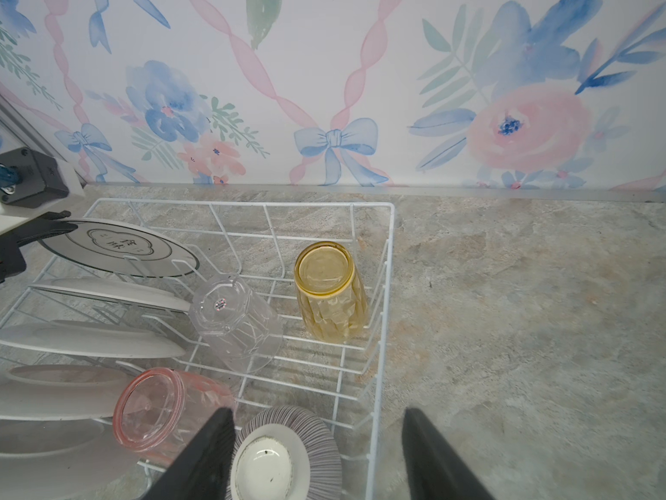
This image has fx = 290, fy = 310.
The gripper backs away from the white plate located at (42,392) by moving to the right.
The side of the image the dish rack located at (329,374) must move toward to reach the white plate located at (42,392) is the left.
